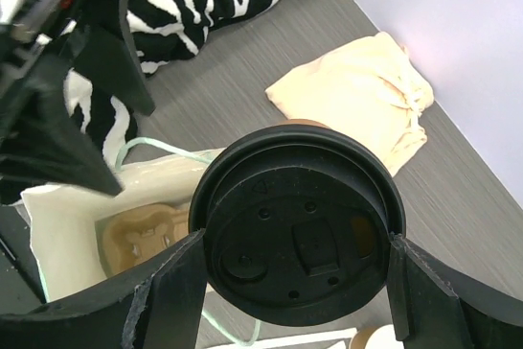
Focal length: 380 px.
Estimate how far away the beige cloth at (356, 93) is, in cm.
70.9
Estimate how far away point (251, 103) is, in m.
0.652
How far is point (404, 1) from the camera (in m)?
0.676
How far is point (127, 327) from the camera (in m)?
0.079
